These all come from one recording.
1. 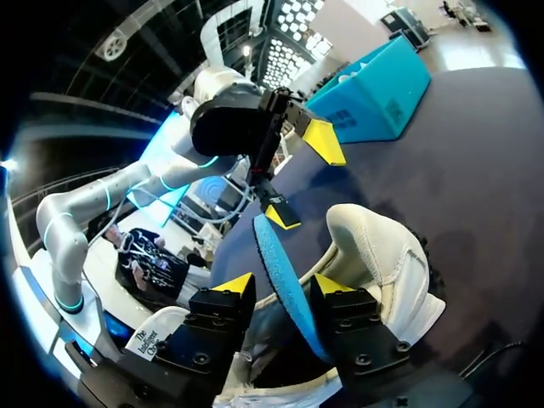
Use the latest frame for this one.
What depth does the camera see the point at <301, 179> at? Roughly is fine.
53 centimeters
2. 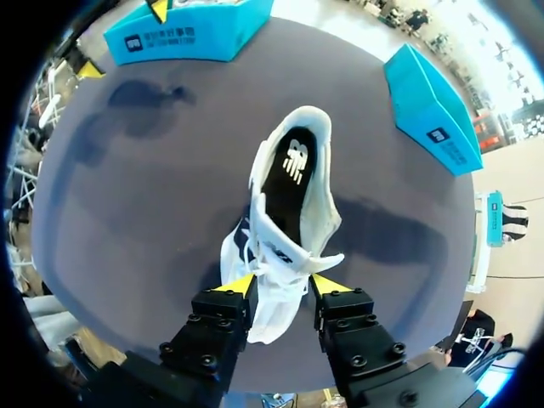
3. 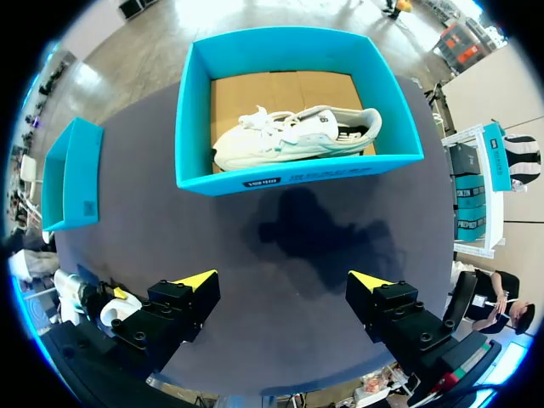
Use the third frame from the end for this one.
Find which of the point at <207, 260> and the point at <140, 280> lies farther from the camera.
the point at <207, 260>
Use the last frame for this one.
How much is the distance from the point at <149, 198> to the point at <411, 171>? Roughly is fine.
64 centimeters
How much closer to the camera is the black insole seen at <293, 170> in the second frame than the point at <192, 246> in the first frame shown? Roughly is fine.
351 centimeters
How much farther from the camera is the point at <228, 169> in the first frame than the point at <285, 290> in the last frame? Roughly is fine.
5 centimeters
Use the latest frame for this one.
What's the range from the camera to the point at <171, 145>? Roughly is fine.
33 centimeters
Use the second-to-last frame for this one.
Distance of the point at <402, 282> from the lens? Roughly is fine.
30 centimeters
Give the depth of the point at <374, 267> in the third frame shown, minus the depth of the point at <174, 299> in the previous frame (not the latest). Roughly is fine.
15 centimeters
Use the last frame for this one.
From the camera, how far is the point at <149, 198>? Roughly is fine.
32 centimeters
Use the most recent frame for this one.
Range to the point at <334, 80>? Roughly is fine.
35 centimeters
